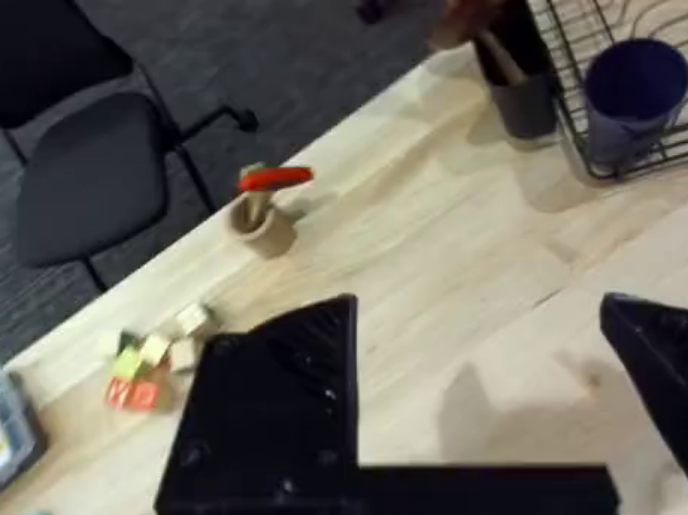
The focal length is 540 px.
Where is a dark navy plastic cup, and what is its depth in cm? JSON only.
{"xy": [638, 73], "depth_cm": 46.2}
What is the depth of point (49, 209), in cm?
138.4
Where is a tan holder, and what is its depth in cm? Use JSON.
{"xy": [269, 239], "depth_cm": 58.8}
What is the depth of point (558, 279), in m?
0.52
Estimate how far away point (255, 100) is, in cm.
186.8
